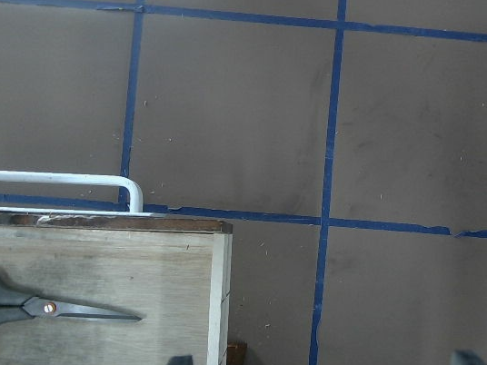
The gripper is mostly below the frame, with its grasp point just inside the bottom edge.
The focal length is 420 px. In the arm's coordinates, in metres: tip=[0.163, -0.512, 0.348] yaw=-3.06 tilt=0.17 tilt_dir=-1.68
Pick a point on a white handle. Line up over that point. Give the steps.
White handle: pixel (2, 175)
Going straight down, the gripper lands at: (292, 276)
Error right in the image: about -0.251 m
Error up in the image: about 0.105 m
Image right, in the arm's axes = (cos(yaw), sin(yaw)) = (cos(-3.06), sin(-3.06)) = (-0.997, -0.082)
Image up, in the arm's axes = (-sin(yaw), cos(yaw)) = (0.082, -0.997)
Move = error right * image right + error up * image up = -0.251 * (-0.997, -0.082) + 0.105 * (0.082, -0.997) = (0.259, -0.084) m
Target = tip + move = (0.163, -0.512) + (0.259, -0.084) = (0.422, -0.596) m
Distance to move = sqrt(0.259^2 + (-0.084)^2) = 0.272 m
Already lined up (within 0.02 m)? 0.272 >= 0.02, so no
